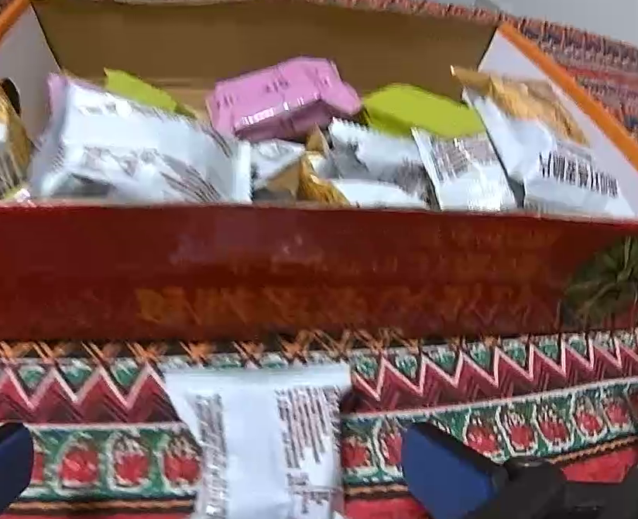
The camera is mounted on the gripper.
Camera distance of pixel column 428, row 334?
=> around 23.0 centimeters
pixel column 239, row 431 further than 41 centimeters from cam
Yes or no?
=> no
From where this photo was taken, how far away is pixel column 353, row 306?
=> around 20.9 centimeters
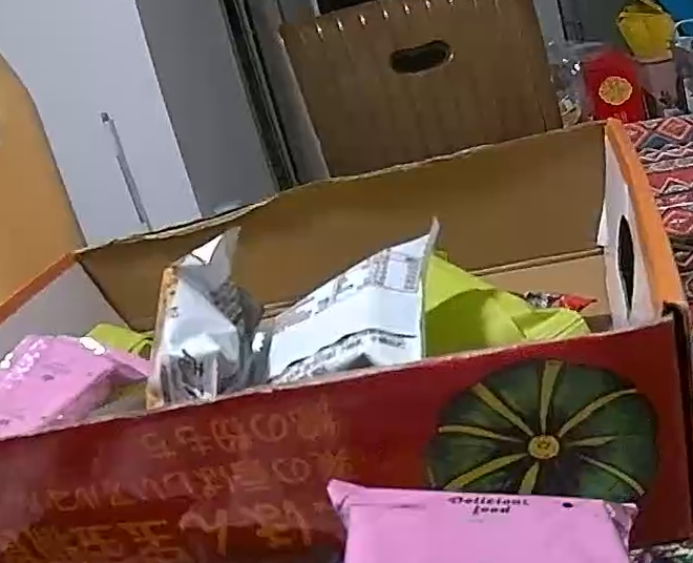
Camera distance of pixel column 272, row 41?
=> around 399.6 centimeters
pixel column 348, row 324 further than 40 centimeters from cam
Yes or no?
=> no
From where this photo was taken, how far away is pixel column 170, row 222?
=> around 296.2 centimeters
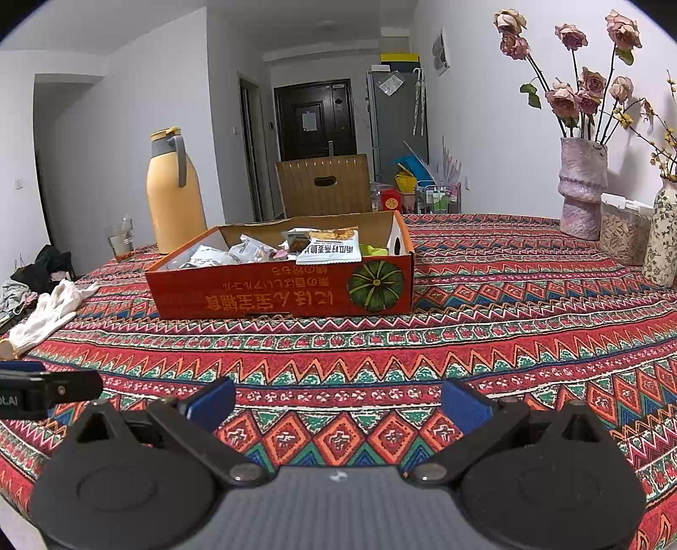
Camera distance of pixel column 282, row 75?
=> around 379.5 centimeters
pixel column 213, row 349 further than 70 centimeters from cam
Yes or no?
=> no
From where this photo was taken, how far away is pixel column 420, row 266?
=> around 45.8 centimeters
